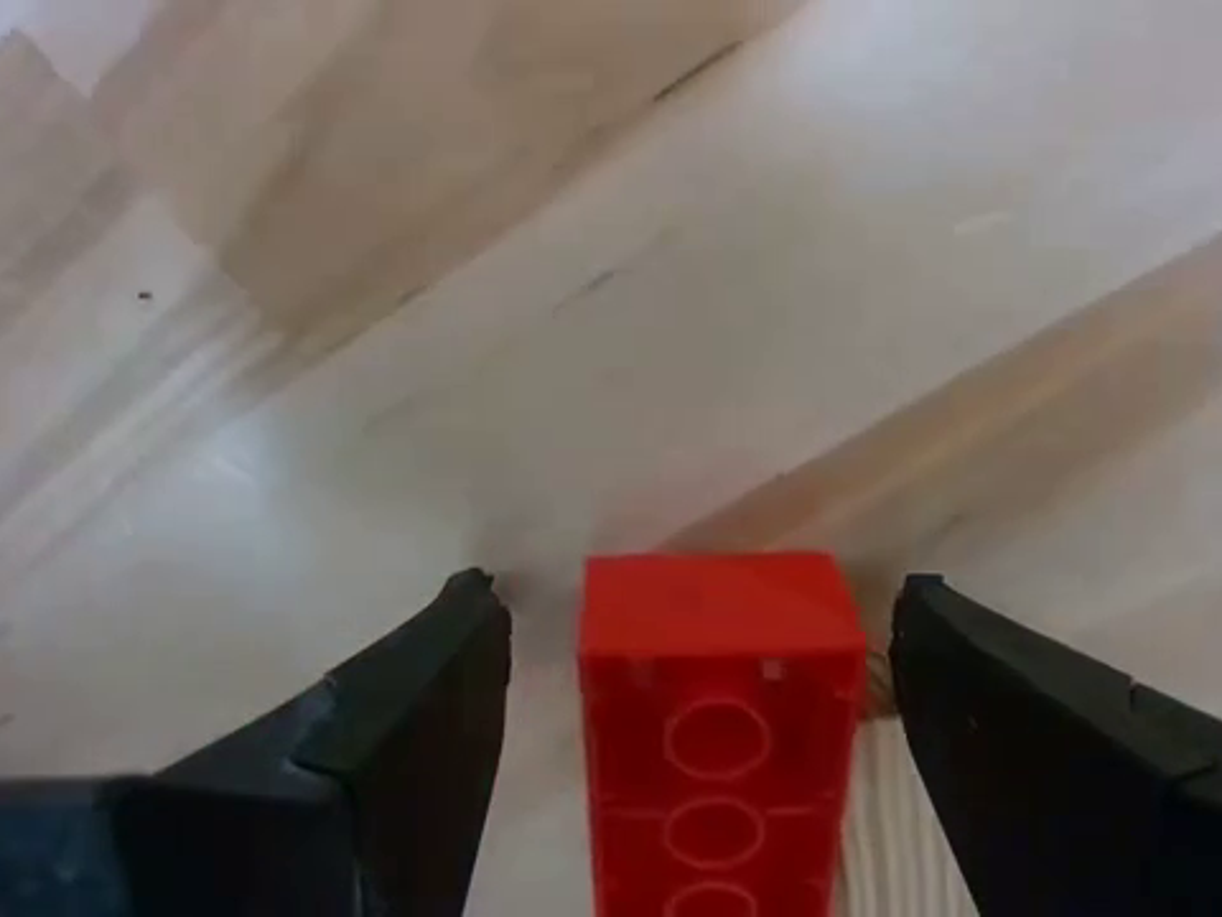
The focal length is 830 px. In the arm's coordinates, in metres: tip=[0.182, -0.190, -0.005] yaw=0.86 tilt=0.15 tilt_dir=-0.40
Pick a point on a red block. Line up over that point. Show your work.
Red block: at (716, 727)
Where the gripper would land: (704, 610)
Error right in the image ~ -0.002 m
Error up in the image ~ -0.001 m
Image right, in the arm's axes = (cos(yaw), sin(yaw)) = (cos(0.86), sin(0.86)) = (0.652, 0.758)
Image up, in the arm's axes = (-sin(yaw), cos(yaw)) = (-0.758, 0.652)
Move = error right * image right + error up * image up = -0.002 * (0.652, 0.758) + (-0.001) * (-0.758, 0.652) = (-0.001, -0.002) m
Target = tip + move = (0.182, -0.190) + (-0.001, -0.002) = (0.181, -0.192) m
Length of the move = sqrt((-0.001)**2 + (-0.002)**2) = 0.002 m
Lined up before moving (within 0.02 m)? 0.002 < 0.02, so yes
